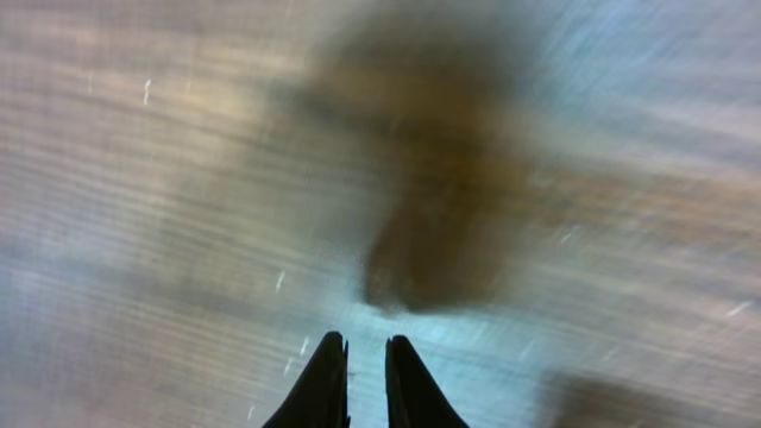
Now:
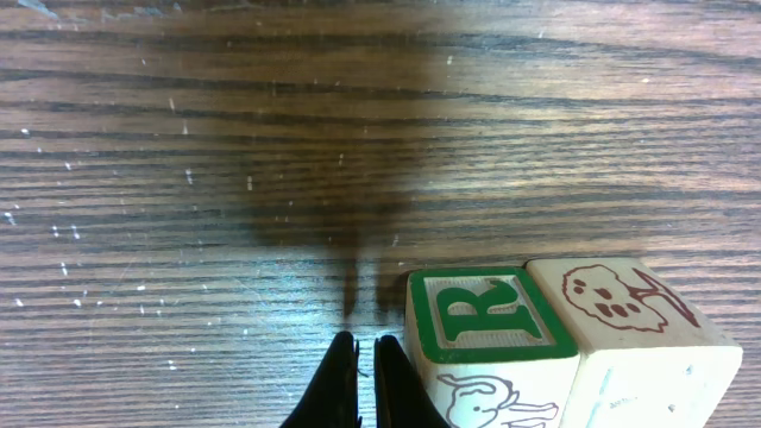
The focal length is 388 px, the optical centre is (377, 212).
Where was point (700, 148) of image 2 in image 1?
out of view
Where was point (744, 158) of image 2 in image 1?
out of view
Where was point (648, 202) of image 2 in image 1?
out of view
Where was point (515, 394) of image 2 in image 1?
out of view
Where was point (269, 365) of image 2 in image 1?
out of view
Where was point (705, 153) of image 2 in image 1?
out of view
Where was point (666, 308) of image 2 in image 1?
out of view
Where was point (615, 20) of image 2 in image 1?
out of view
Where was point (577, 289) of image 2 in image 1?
out of view
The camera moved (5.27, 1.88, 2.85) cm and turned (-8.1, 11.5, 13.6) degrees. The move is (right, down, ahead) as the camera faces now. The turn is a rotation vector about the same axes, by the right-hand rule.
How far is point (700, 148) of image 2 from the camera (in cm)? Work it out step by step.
In image 1: out of view, so can't triangulate
Depth ≈ 8.6 cm
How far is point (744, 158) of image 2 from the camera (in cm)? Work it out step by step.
In image 1: out of view, so can't triangulate
Depth ≈ 8.8 cm
